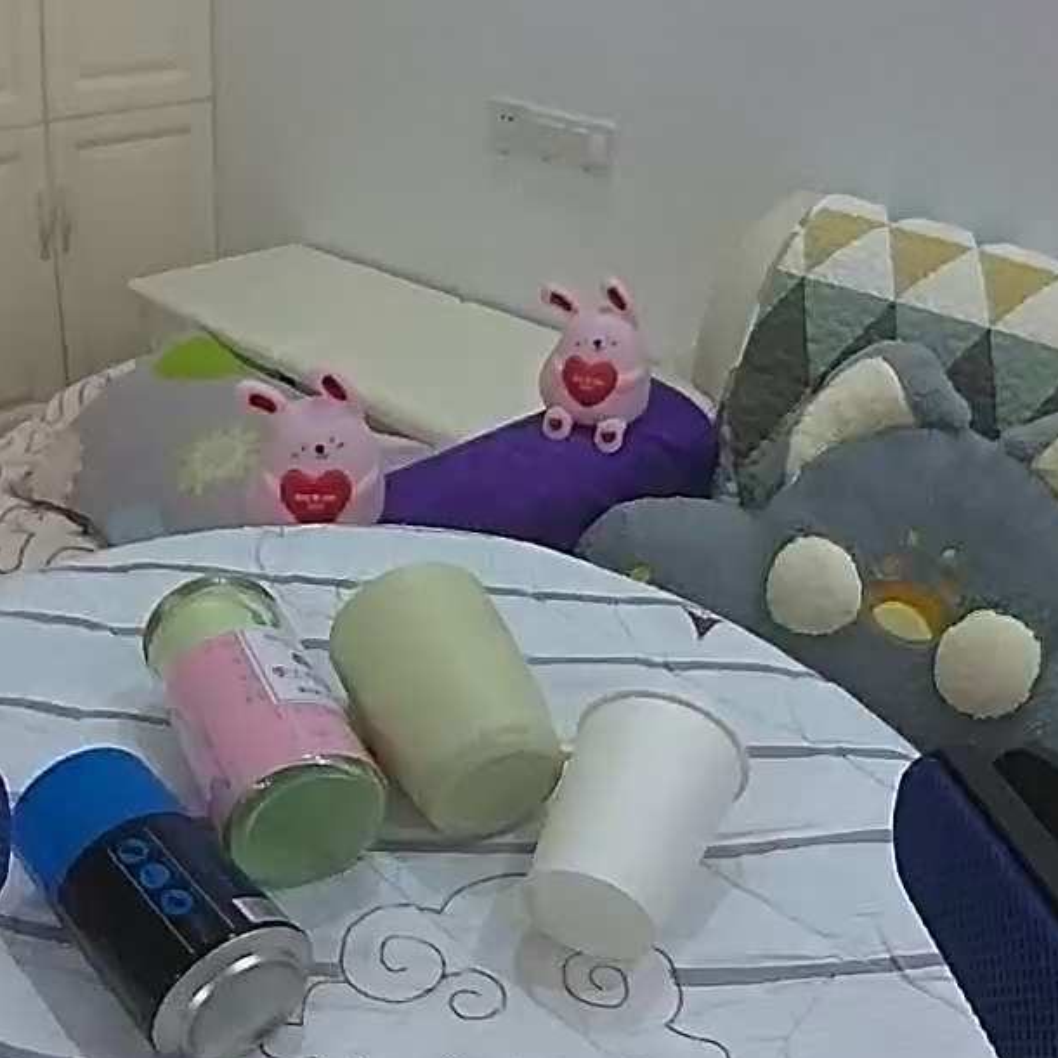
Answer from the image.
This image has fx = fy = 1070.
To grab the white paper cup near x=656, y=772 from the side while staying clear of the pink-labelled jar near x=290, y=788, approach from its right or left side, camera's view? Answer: right
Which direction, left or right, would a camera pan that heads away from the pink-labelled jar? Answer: right
